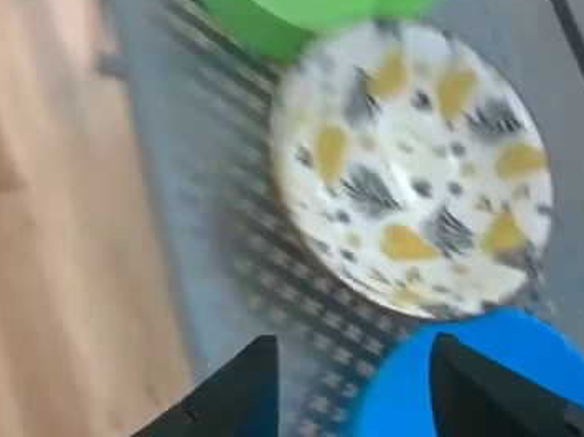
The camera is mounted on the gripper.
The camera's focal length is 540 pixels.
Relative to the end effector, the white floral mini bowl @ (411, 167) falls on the right.
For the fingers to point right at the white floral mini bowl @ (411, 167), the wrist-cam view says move up.
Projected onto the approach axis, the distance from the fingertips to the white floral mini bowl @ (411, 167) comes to 0.14 metres.
